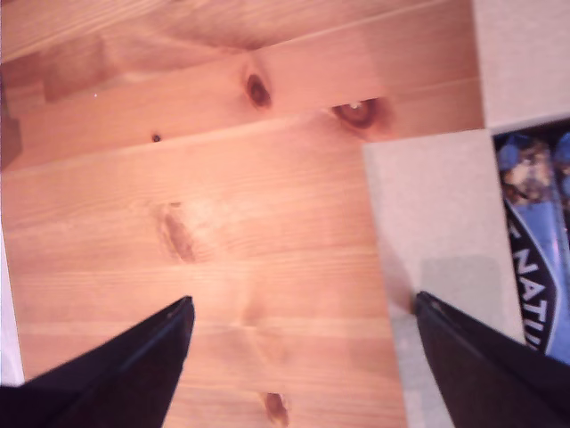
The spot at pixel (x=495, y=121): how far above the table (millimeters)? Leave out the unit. 86
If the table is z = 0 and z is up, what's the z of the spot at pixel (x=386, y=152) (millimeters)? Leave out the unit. 108
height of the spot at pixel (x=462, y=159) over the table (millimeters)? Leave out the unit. 92
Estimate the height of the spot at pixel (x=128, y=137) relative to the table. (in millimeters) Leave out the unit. 0
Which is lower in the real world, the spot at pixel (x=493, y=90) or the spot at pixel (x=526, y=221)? spot at pixel (x=526, y=221)
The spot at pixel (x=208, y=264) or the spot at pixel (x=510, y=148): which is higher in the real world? spot at pixel (x=510, y=148)
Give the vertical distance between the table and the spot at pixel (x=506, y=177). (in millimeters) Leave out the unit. 65
